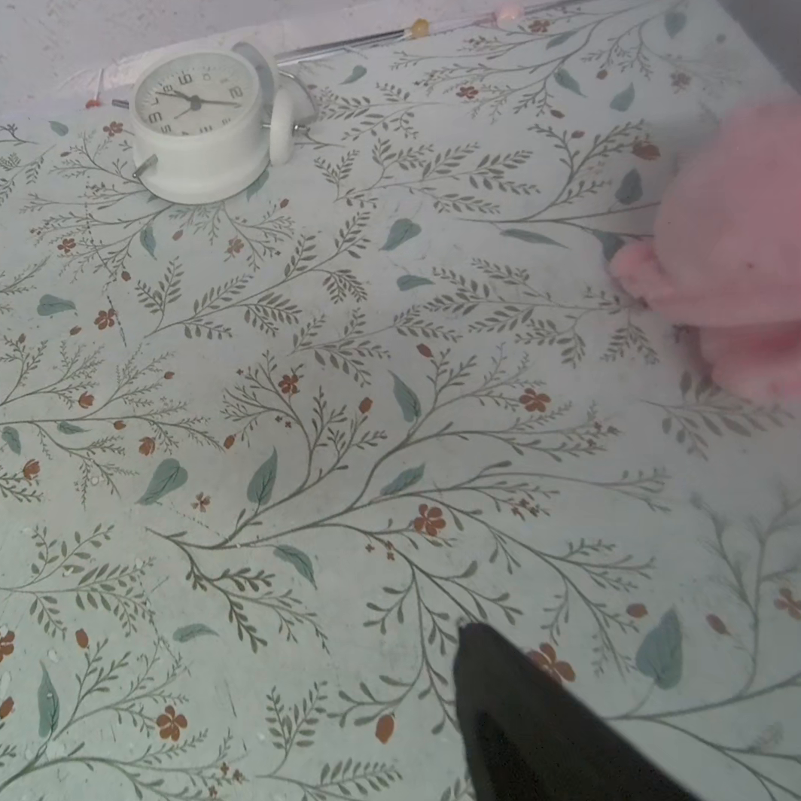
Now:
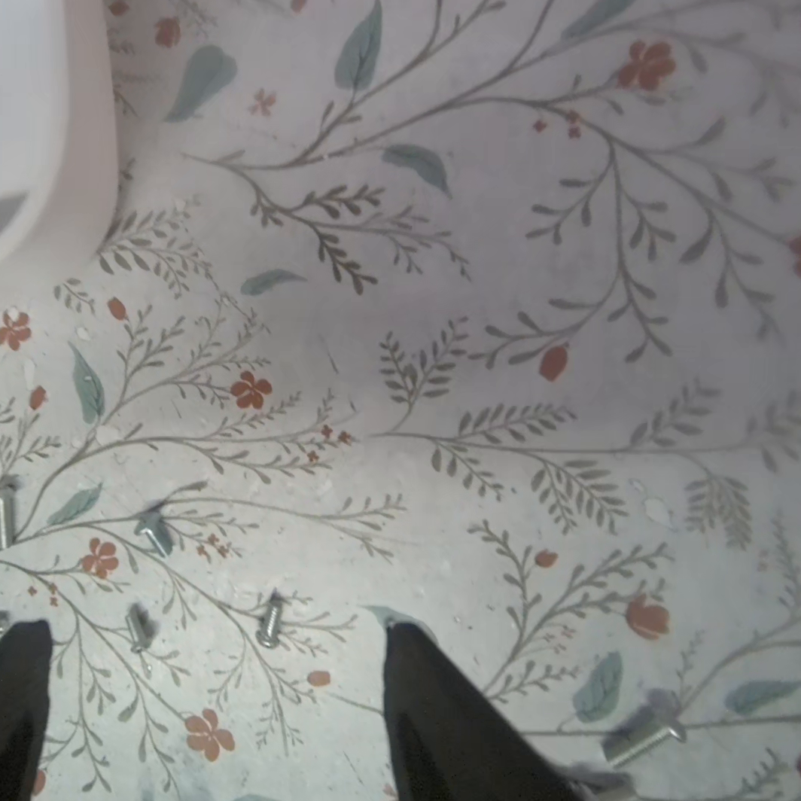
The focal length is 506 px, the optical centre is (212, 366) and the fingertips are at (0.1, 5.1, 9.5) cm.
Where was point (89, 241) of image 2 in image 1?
[69, 581]
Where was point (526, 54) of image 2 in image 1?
[360, 500]
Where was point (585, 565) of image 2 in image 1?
out of view
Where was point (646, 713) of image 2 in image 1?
out of view
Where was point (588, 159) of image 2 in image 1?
[399, 576]
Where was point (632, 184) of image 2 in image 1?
[427, 597]
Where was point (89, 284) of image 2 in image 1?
[65, 615]
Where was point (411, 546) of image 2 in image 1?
out of view
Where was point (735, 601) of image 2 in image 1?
out of view
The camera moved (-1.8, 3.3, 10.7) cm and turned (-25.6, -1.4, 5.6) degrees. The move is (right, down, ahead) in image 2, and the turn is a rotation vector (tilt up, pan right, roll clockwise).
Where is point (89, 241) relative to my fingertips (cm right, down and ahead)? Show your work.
Same point in image 1: (69, 581)
Lens distortion: small, but non-square pixels can throw off triangulation
Depth by eye ≈ 18.8 cm
Right of the camera ≈ -4.6 cm
Down from the camera ≈ -4.3 cm
Offset = (right, down, depth) - fingertips = (-4.6, -4.3, 18.8) - (0.1, 5.1, 9.5) = (-4.7, -9.4, 9.3) cm
Would closing now pinch that exact spot? no
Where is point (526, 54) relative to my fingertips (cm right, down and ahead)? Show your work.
Same point in image 1: (360, 500)
Lens distortion: small, but non-square pixels can throw off triangulation
Depth by eye ≈ 17.3 cm
Right of the camera ≈ 10.8 cm
Down from the camera ≈ -10.0 cm
Offset = (right, down, depth) - fingertips = (10.8, -10.0, 17.3) - (0.1, 5.1, 9.5) = (10.7, -15.1, 7.8) cm
Would closing now pinch that exact spot? no
